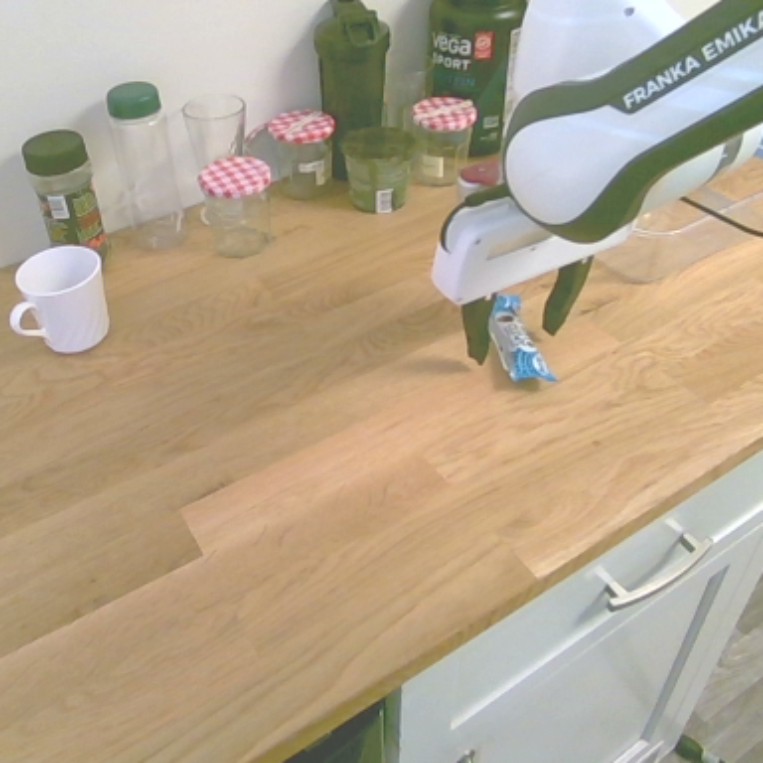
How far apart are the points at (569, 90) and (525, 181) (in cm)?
5.9
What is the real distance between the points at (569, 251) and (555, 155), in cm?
23.9
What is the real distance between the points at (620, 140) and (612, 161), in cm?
1.3
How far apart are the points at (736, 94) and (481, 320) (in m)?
0.336
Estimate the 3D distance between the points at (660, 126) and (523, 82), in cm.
17.2
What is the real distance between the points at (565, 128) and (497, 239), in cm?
17.9
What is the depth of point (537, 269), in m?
0.666
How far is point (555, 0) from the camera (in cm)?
52.5
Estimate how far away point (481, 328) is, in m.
0.692
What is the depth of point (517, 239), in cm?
63.5
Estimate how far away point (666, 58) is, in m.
0.394
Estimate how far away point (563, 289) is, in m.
0.725
